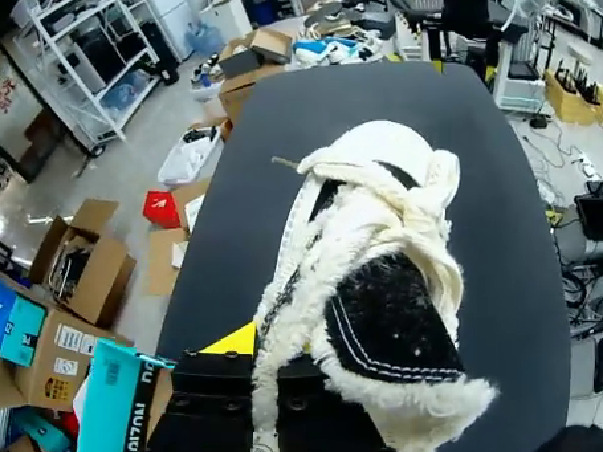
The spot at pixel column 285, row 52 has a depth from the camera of 1.33 metres.
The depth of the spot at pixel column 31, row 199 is 2.47 metres.
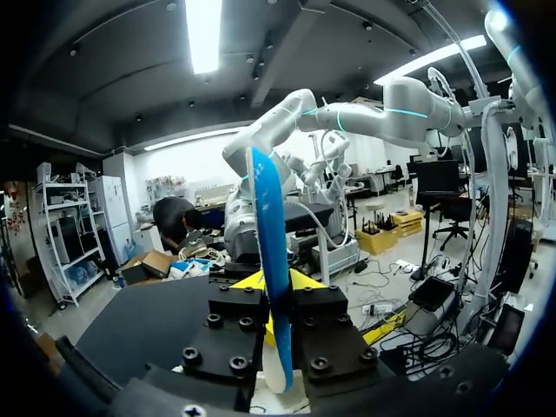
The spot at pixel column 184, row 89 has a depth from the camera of 2.91 metres.
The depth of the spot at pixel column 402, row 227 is 2.11 metres.
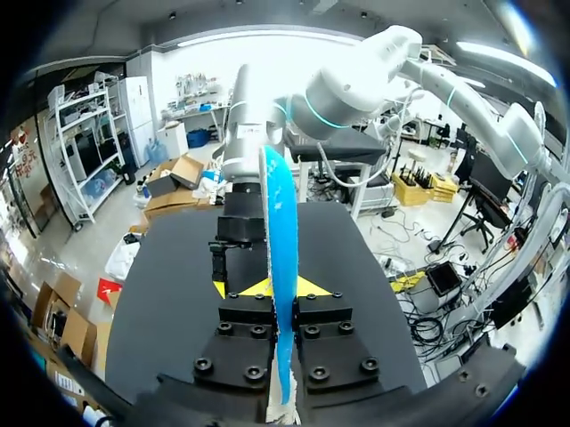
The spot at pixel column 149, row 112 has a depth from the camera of 2.83 metres.
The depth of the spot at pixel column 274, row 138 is 0.26 metres.
